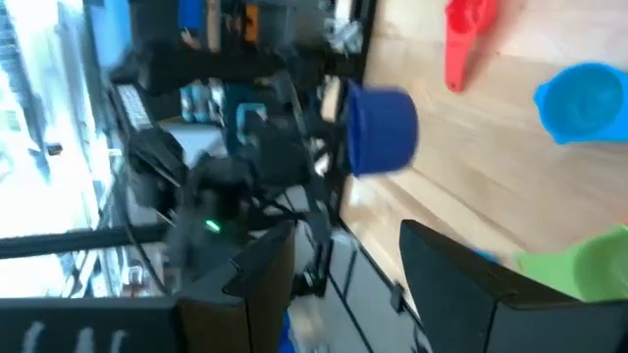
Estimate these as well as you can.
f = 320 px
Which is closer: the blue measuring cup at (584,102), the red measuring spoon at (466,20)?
blue measuring cup
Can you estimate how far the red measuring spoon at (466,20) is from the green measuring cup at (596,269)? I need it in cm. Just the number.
30.5
